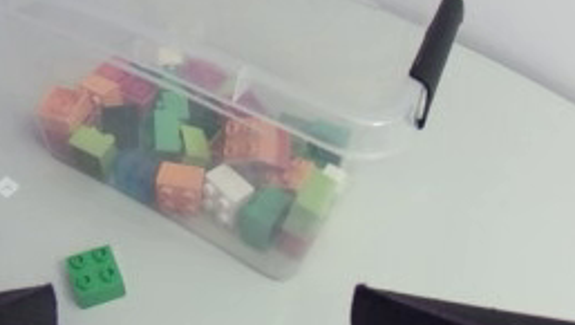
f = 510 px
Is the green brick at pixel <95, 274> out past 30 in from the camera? nope
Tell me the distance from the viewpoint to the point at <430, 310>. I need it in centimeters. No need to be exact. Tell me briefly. The point at <430, 310> sits 8 cm from the camera.
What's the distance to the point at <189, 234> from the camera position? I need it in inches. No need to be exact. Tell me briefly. The point at <189, 234> has a depth from the camera of 14 in.
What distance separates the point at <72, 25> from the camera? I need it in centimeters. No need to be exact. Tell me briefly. The distance from the camera to the point at <72, 25> is 23 cm.
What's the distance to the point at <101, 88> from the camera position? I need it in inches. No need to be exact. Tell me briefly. The z-distance from the camera to the point at <101, 88> is 11 in.
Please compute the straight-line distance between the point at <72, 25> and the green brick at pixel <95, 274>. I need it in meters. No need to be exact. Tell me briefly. Going straight from the point at <72, 25> to the green brick at pixel <95, 274> covers 0.16 m.
